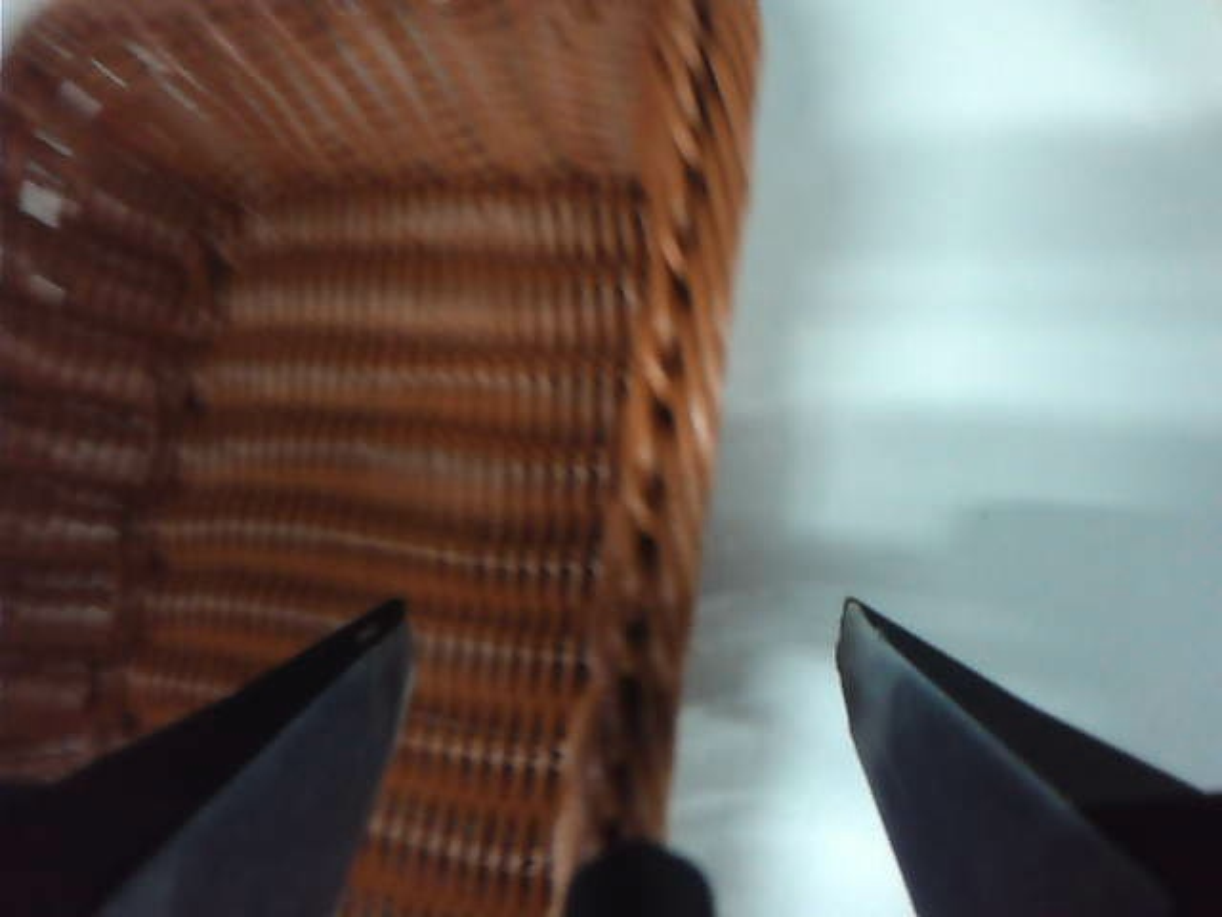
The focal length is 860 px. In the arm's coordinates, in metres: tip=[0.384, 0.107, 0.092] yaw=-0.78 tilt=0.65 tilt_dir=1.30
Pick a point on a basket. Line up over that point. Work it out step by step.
Basket: at (367, 276)
Going straight down, the gripper lands at: (663, 622)
Error right in the image ≈ -0.094 m
Error up in the image ≈ 0.090 m
Image right, in the arm's axes = (cos(yaw), sin(yaw)) = (cos(-0.78), sin(-0.78)) = (0.711, -0.703)
Image up, in the arm's axes = (-sin(yaw), cos(yaw)) = (0.703, 0.711)
Move = error right * image right + error up * image up = -0.094 * (0.711, -0.703) + 0.090 * (0.703, 0.711) = (-0.004, 0.130) m
Goal = tip + move = (0.384, 0.107) + (-0.004, 0.130) = (0.380, 0.237) m
Distance to move = sqrt((-0.004)^2 + 0.130^2) = 0.130 m
Lined up before the move (within 0.02 m)? 0.130 >= 0.02, so no
